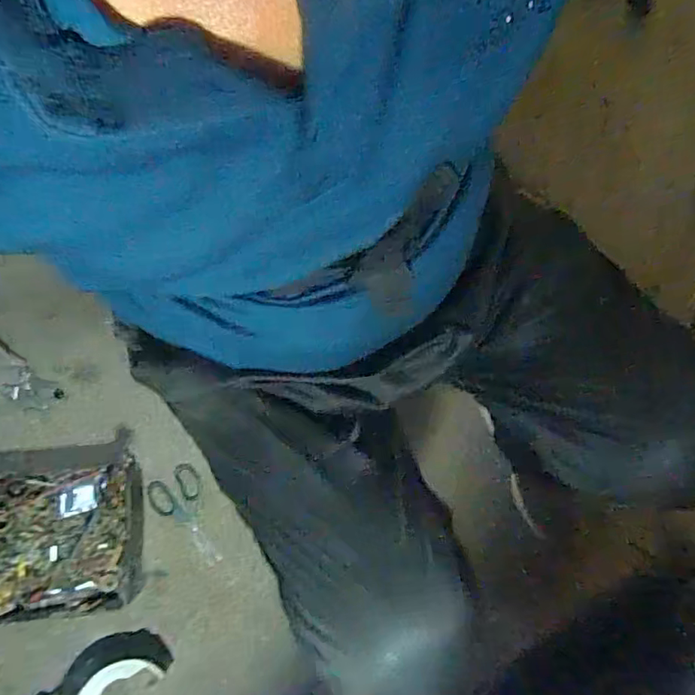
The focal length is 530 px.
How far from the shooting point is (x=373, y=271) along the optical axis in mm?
324

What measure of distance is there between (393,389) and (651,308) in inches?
8.10

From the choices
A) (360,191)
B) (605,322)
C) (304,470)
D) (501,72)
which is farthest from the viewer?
(304,470)

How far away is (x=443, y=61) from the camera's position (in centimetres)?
22.9

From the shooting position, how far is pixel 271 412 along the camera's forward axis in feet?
1.465

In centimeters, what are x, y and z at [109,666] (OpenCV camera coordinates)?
(-13.2, 17.6, 29.4)

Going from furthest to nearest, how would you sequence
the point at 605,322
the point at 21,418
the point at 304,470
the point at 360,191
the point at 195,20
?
the point at 21,418
the point at 304,470
the point at 605,322
the point at 360,191
the point at 195,20

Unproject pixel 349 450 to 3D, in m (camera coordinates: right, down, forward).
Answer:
(0.002, 0.086, 0.440)

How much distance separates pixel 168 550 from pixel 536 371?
664 mm

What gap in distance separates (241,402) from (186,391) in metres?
0.059

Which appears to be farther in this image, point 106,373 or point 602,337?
point 106,373

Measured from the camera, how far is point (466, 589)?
1.344ft

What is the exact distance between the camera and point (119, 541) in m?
0.805

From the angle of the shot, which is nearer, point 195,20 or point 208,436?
point 195,20

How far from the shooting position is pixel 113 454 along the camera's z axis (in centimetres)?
87.2

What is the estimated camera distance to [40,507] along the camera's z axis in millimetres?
822

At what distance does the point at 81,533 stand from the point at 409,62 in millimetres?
839

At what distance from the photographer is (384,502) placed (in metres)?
0.424

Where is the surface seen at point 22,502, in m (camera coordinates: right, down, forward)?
(-0.500, 0.239, 0.817)

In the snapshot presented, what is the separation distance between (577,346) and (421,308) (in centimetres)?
12.5

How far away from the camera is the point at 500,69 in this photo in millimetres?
227

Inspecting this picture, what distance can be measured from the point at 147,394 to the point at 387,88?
78.0cm

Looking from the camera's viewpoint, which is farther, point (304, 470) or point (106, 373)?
point (106, 373)
